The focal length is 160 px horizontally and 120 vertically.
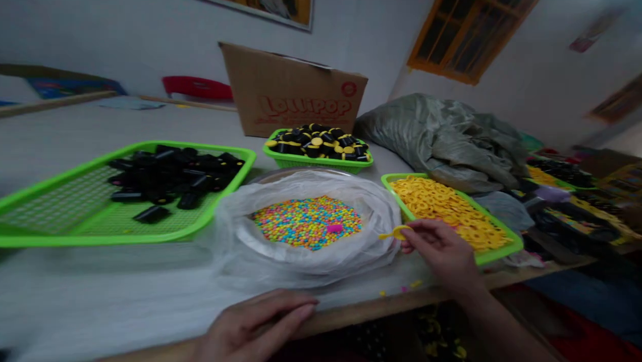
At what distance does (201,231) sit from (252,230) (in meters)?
0.086

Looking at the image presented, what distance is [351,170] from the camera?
0.565 metres

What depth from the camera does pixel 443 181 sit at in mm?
466

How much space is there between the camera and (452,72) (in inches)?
49.36

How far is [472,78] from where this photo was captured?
1.287 m

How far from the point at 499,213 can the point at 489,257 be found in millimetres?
167

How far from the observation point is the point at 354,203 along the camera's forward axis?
0.384m

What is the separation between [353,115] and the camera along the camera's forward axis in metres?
0.708

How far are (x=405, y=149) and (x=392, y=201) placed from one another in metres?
0.469

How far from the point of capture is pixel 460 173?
0.425 metres

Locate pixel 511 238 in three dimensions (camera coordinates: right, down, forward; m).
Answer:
(0.464, 0.187, 0.315)

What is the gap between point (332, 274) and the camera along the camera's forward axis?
0.883 feet

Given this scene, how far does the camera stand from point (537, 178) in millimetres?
624

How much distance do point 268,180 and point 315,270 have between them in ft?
0.875

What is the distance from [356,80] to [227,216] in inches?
27.67

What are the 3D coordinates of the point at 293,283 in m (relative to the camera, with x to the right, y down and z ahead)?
(-0.039, 0.213, 0.272)

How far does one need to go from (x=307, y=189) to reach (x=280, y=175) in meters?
0.119

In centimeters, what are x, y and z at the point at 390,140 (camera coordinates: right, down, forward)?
(35.7, -27.7, 78.3)
